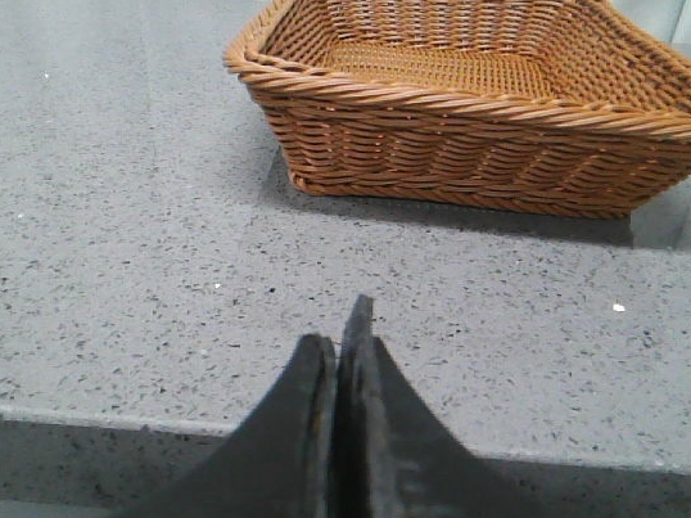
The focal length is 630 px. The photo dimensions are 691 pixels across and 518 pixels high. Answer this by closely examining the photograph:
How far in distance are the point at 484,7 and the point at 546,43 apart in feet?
0.200

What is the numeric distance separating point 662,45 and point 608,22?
0.245 ft

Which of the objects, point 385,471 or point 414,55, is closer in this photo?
point 385,471

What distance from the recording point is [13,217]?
0.888 feet

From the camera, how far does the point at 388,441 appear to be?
7.2cm

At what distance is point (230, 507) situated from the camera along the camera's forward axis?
0.058 metres

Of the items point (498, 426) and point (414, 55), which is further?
point (414, 55)

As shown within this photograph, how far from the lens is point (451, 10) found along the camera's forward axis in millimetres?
535

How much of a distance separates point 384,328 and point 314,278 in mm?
39

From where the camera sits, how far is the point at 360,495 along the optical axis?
0.073 meters

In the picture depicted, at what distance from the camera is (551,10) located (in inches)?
20.68

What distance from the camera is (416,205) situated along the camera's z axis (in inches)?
12.35

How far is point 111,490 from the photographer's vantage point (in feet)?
0.627

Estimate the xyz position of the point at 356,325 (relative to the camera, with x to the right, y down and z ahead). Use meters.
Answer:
(0.002, 0.012, 0.115)

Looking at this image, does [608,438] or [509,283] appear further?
[509,283]

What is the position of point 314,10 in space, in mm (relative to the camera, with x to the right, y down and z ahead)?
(-24, -191, 481)

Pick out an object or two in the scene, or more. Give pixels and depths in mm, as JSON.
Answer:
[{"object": "brown wicker basket", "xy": [487, 99], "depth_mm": 253}]

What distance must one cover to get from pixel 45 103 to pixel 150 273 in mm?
205
